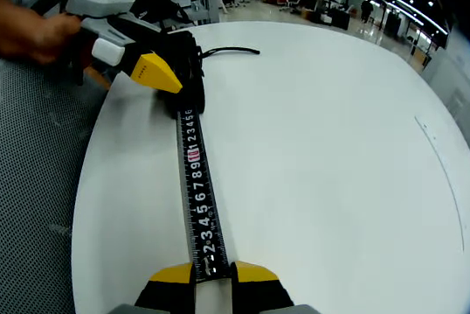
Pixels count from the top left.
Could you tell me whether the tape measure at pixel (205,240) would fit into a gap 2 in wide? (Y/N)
Y
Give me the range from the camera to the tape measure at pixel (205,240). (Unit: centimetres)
12.1 cm
